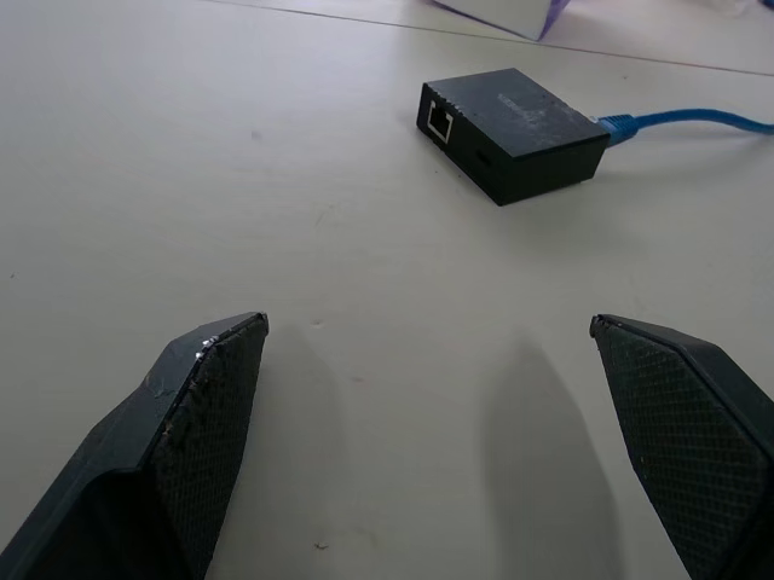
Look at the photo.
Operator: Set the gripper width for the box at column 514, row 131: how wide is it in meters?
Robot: 0.069 metres.
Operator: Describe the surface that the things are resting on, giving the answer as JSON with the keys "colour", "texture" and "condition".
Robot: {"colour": "white or pale grey", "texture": "smooth and flat", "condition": "a few small specks and marks"}
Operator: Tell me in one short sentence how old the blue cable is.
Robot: I can't tell the cable's age from a photo.
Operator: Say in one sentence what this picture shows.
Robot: Two dark gripper fingers reach over a pale surface towards a small black box with a network-style port and a blue cable plugged into it, with part of a white and purple object at the top edge.
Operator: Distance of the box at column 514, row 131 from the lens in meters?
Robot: 0.164 metres.
